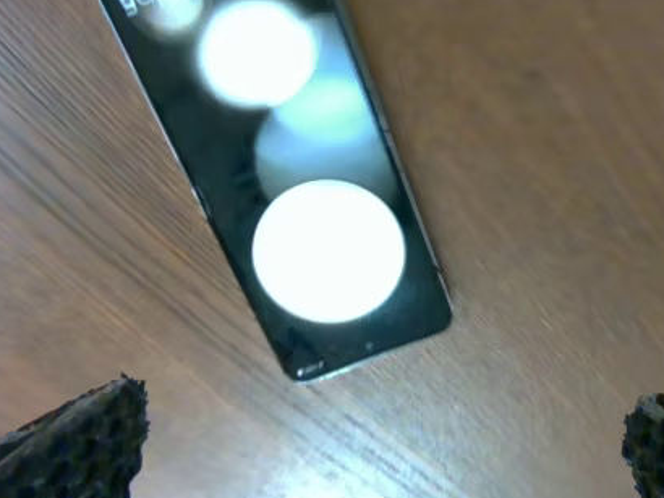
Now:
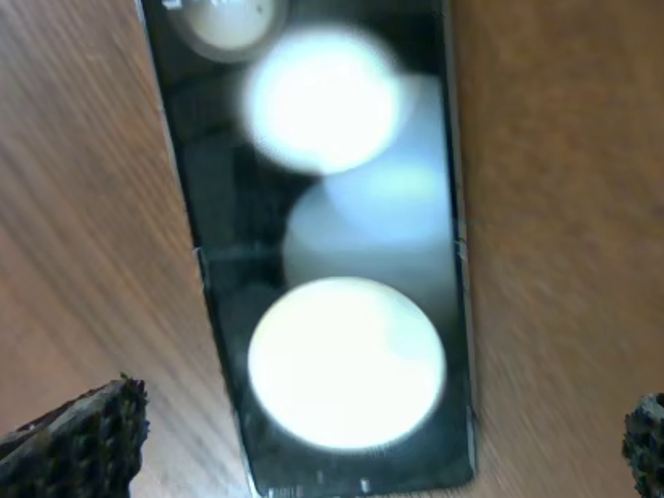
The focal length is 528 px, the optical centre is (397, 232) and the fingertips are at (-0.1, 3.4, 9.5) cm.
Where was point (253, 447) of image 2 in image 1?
[276, 336]
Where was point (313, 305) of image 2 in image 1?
[291, 207]
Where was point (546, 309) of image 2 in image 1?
[470, 174]
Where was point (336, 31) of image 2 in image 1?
out of view
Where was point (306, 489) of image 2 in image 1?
[326, 362]
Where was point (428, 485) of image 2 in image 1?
[417, 335]
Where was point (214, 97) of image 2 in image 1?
[177, 70]
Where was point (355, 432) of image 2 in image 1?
[350, 304]
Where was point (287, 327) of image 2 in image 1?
[276, 231]
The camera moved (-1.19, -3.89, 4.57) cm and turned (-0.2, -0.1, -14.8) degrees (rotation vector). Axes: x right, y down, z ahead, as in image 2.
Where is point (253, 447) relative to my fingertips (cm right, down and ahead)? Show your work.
In image 1: (276, 336)
Lens distortion: small
Corrected for the turn = (276, 336) rotated by (0.2, 0.1, 14.8) degrees = (255, 300)
Parallax in y = 300 - 447 = -147 px
Pixels from centre = 300 - 232 = 68 px
Depth = (focal length · move down - pixels from centre · move ahead) / parallax = (528 · (-3.89) - 68 · 4.57) / (-147) = (-2053.92 - 310.76) / (-147) = -2364.68 / (-147) = 16.1 cm
Right of the camera = (x - centre x) · depth / focal length = (253 - 397) · 16.1 / 528 = -4.4 cm
Down from the camera = (y - centre y) · depth / focal length = (447 - 232) · 16.1 / 528 = 6.6 cm
Offset = (right, down, depth) - fingertips = (-4.4, 6.6, 16.1) - (-0.1, 3.4, 9.5) = (-4.3, 3.2, 6.6) cm
Between the fingers? no
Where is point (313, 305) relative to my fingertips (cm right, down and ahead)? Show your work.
In image 1: (291, 207)
Lens distortion: small
Corrected for the turn = (291, 207) rotated by (0.2, 0.1, 14.8) degrees = (302, 179)
Parallax in y = 179 - 305 = -126 px
Pixels from centre = 179 - 232 = -53 px
Depth = (focal length · move down - pixels from centre · move ahead) / parallax = (528 · (-3.89) - (-53) · 4.57) / (-126) = (-2053.92 - (-242.21)) / (-126) = -1811.71 / (-126) = 14.4 cm
Right of the camera = (x - centre x) · depth / focal length = (313 - 397) · 14.4 / 528 = -2.3 cm
Down from the camera = (y - centre y) · depth / focal length = (305 - 232) · 14.4 / 528 = 2.0 cm
Offset = (right, down, depth) - fingertips = (-2.3, 2.0, 14.4) - (-0.1, 3.4, 9.5) = (-2.2, -1.4, 4.9) cm
Between the fingers? no
